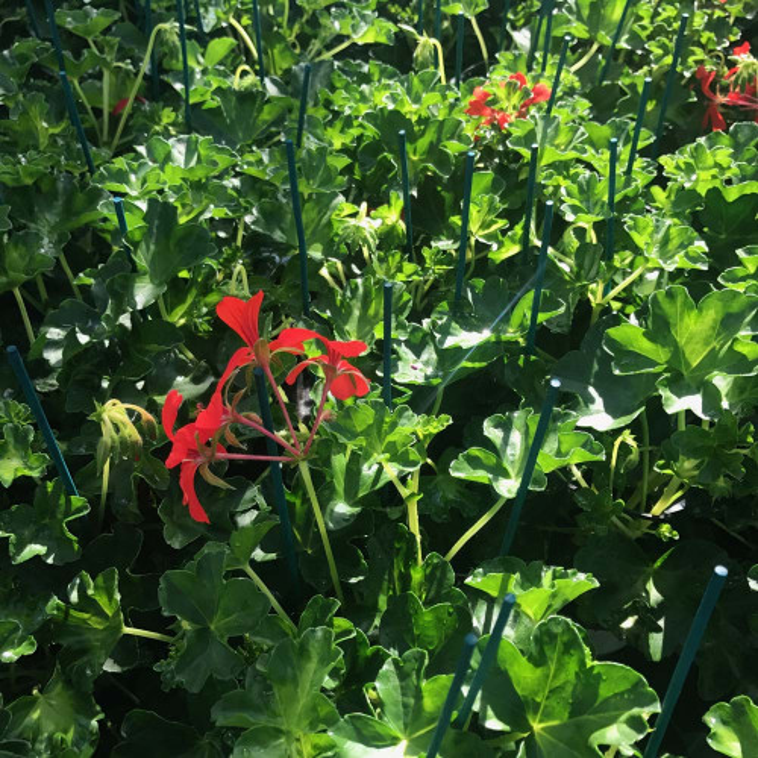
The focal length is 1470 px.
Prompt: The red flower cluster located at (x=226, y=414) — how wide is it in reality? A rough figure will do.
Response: 9cm

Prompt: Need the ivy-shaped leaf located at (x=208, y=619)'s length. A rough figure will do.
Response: 6cm

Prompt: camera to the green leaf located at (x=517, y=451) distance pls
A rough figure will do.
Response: 66cm

